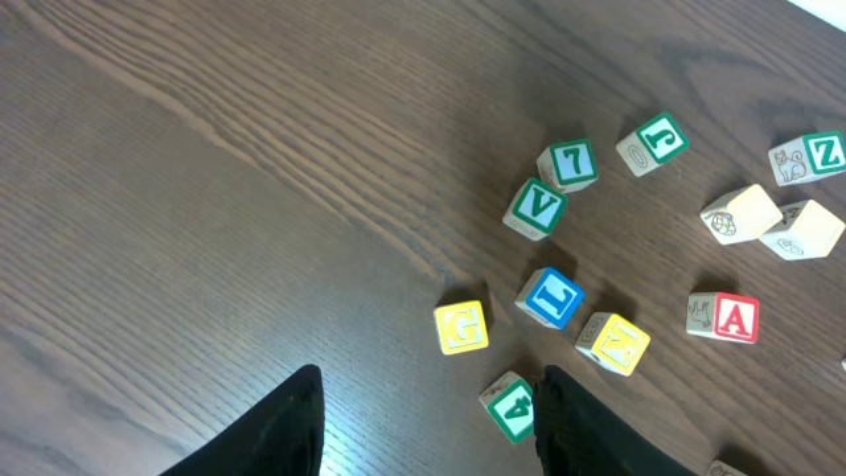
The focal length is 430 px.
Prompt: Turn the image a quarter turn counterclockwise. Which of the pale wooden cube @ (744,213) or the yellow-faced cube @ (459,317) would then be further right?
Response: The yellow-faced cube.

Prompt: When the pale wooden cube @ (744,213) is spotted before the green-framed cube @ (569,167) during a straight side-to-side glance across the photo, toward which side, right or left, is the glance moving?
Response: Left.

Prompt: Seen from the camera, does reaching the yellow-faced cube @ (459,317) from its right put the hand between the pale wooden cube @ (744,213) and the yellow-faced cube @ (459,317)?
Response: Yes.

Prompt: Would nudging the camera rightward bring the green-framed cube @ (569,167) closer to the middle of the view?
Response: Yes.

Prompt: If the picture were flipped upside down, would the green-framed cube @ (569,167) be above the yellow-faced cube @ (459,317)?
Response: No.

